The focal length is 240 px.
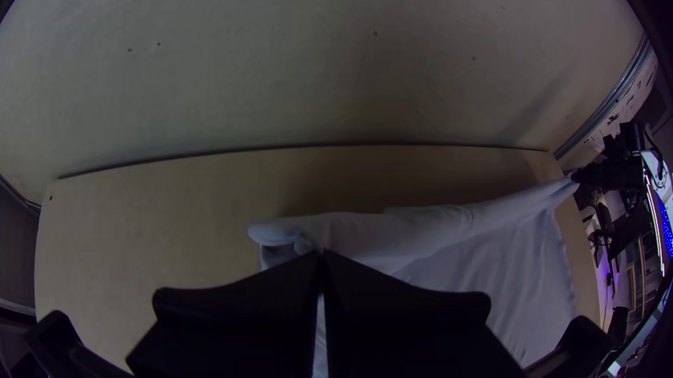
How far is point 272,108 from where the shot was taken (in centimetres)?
24.3

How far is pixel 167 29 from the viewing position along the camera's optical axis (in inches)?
5.15

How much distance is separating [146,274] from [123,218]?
0.227 ft

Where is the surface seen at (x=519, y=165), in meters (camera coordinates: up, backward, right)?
(0.060, -0.408, 0.445)

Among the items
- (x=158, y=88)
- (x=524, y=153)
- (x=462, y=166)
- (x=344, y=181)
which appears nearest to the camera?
(x=158, y=88)

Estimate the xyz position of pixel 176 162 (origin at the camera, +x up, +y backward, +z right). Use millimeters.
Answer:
(35, -242, -166)

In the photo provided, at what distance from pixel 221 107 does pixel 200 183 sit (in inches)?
3.30

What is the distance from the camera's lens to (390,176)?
29.7 cm

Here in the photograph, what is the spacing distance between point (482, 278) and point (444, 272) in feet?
0.23

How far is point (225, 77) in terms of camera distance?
19.3 cm

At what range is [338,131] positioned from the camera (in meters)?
0.30

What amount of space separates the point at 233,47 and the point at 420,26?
0.18 m

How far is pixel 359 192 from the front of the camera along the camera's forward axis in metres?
0.28

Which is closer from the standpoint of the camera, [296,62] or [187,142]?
[296,62]

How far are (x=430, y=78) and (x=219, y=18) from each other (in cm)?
23.4

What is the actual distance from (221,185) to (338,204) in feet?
0.41

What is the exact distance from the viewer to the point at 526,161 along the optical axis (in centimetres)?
43.0

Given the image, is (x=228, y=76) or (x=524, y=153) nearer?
(x=228, y=76)

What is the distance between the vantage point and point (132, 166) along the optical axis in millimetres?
225

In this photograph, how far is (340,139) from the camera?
1.031ft

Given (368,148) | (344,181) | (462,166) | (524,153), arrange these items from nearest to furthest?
1. (344,181)
2. (368,148)
3. (462,166)
4. (524,153)

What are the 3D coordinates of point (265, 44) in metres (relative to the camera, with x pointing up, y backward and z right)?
(0.127, -0.176, -0.048)

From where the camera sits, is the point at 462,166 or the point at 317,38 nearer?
the point at 317,38
